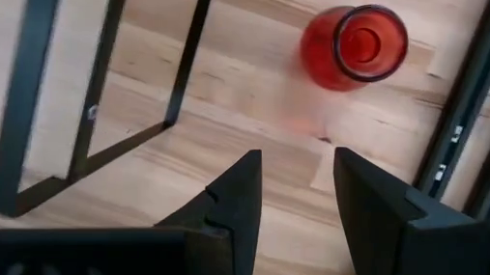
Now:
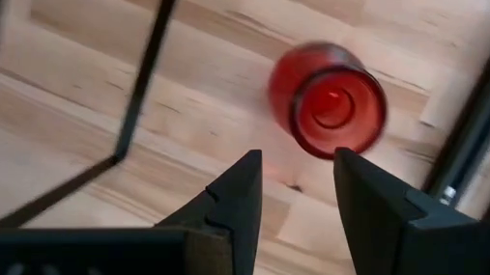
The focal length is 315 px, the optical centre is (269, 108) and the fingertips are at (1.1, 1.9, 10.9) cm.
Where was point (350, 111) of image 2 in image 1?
[378, 44]
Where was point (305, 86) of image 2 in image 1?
[339, 30]
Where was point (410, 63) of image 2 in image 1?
[416, 24]
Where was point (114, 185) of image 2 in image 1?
[165, 149]
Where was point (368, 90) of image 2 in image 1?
[392, 24]
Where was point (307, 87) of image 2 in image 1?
[341, 30]
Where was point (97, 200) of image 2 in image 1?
[149, 163]
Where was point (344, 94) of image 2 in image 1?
[371, 32]
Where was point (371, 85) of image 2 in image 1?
[394, 20]
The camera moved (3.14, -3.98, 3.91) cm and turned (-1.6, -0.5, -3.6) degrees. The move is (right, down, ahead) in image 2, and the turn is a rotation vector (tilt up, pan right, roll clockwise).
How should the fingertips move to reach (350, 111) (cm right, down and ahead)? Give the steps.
Match in image 1: (378, 44)
Lens distortion: small
Corrected for the turn = (378, 44) rotated by (1.6, 0.5, 3.6) degrees = (386, 42)
Disparity in y = 42 - 111 = -69 px
Pixels from centre = 42 - 108 = -66 px
Depth = (focal length × move down - pixels from centre × move ahead) / disparity = (315 × (-3.98) - (-66) × 3.91) / (-69) = (-1253.7 - (-258.06)) / (-69) = -995.64 / (-69) = 14.4 cm
Right of the camera = (x - centre x) × depth / focal length = (350 - 269) × 14.4 / 315 = 3.7 cm
Down from the camera = (y - centre y) × depth / focal length = (111 - 108) × 14.4 / 315 = 0.1 cm
From the fingertips = (right, down, depth) - fingertips = (3.7, 0.1, 14.4) - (1.1, 1.9, 10.9) = (2.6, -1.8, 3.5) cm
Between the fingers? no
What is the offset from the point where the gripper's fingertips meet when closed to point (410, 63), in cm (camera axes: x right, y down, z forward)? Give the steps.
Match in image 1: (416, 24)
Lens distortion: small
Corrected for the turn = (416, 24) rotated by (1.6, 0.5, 3.6) degrees = (426, 24)
Disparity in y = 24 - 63 = -39 px
Pixels from centre = 24 - 108 = -84 px
Depth = (focal length × move down - pixels from centre × move ahead) / disparity = (315 × (-3.98) - (-84) × 3.91) / (-39) = (-1253.7 - (-328.44)) / (-39) = -925.26 / (-39) = 23.7 cm
Right of the camera = (x - centre x) × depth / focal length = (410 - 269) × 23.7 / 315 = 10.6 cm
Down from the camera = (y - centre y) × depth / focal length = (63 - 108) × 23.7 / 315 = -3.4 cm
From the fingertips = (right, down, depth) - fingertips = (10.6, -3.4, 23.7) - (1.1, 1.9, 10.9) = (9.5, -5.3, 12.8) cm
Between the fingers? no
